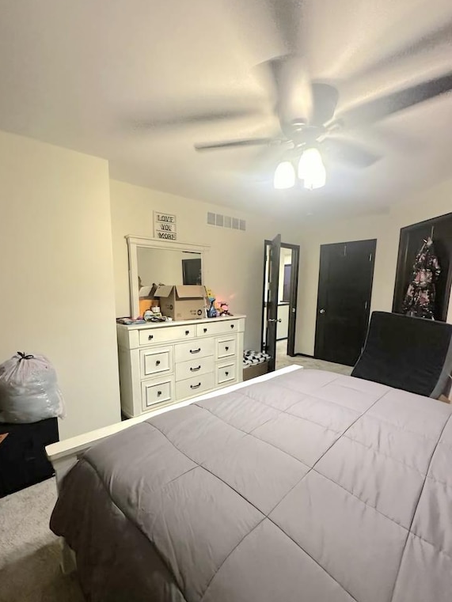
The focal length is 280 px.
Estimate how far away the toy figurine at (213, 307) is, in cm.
328.9
